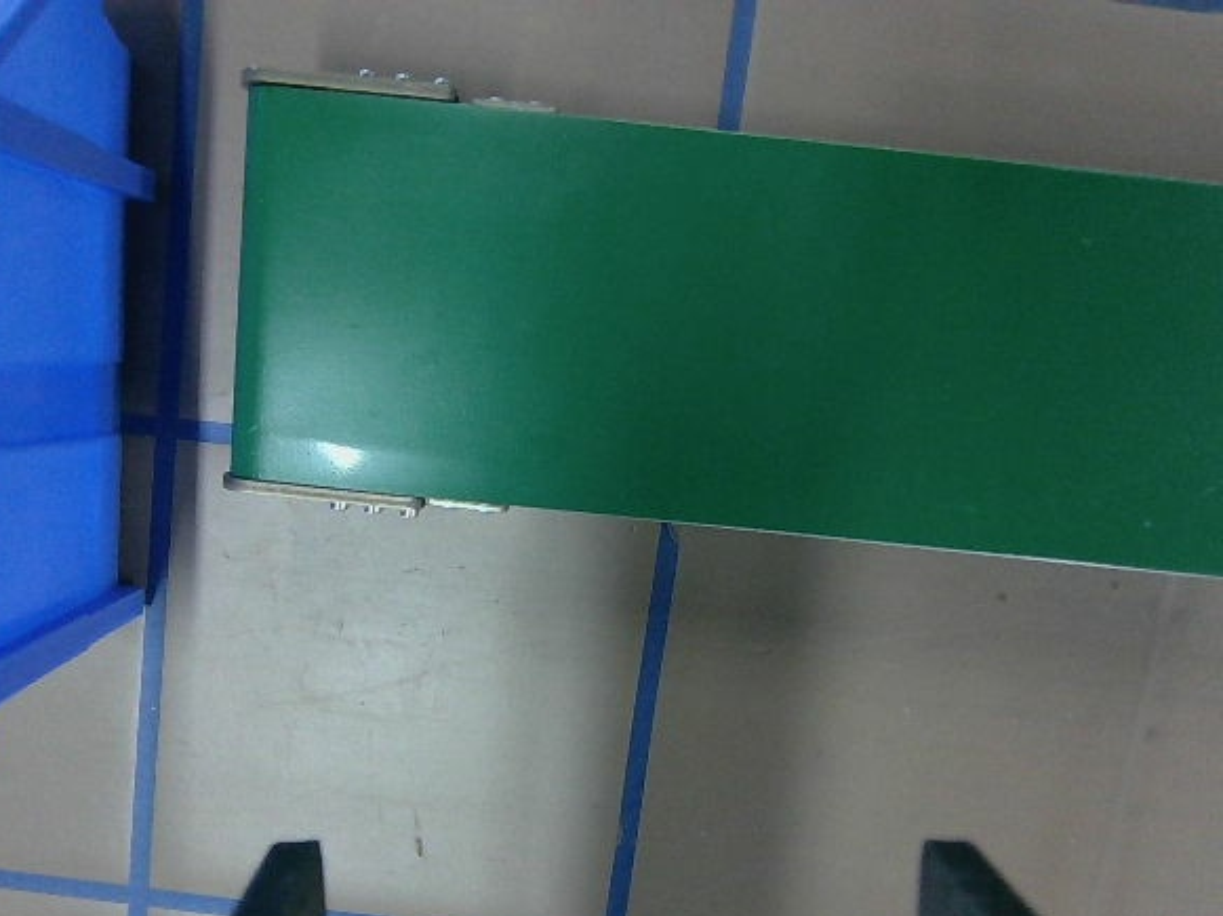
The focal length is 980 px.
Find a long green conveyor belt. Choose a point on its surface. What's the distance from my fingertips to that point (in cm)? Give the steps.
Where the fingertips would meet: at (630, 859), depth: about 16.0 cm
Long green conveyor belt: at (504, 306), depth: about 37.9 cm
Forward = object depth - fingertip depth = 37.9 - 16.0 = 21.9 cm
Right of the fingertips: about -3.2 cm
Down from the fingertips: about -13.6 cm
Straight-line distance = sqrt(forward^2 + right^2 + down^2) = sqrt(21.9^2 + (-3.2)^2 + (-13.6)^2) = 26.0 cm
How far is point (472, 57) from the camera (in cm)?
42.9
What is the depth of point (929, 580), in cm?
46.3
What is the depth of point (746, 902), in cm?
48.8
